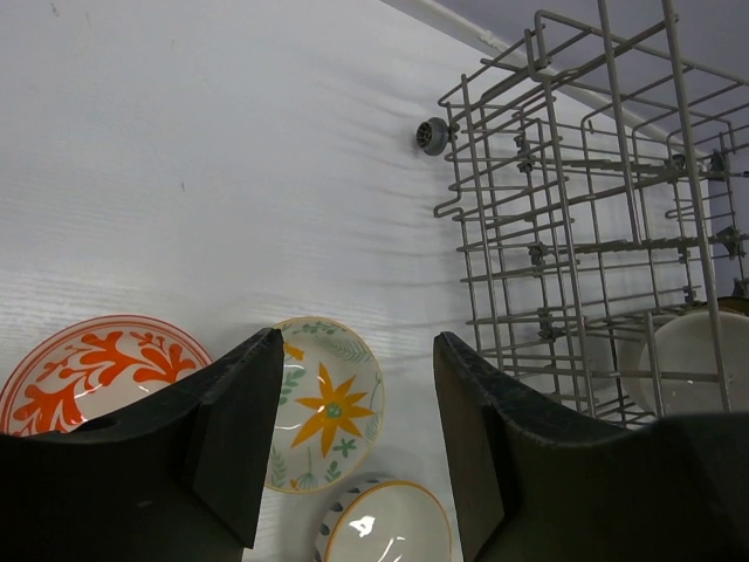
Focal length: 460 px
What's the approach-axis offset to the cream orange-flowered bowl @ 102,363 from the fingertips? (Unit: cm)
Roughly 6.4 centimeters ahead of the tips.

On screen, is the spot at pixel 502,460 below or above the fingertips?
The spot at pixel 502,460 appears below the fingertips in the image.

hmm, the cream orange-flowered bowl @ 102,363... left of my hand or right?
Left, judging by the image.

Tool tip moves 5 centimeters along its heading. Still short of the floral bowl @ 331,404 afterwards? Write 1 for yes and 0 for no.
1

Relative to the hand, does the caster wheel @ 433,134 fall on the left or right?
Right, as far as I can tell.

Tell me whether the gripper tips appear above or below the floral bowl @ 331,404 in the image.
The gripper tips appear above the floral bowl @ 331,404 in the image.

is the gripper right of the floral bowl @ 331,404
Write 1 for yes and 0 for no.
1

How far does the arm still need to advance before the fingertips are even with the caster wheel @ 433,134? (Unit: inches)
Approximately 12.0 inches.

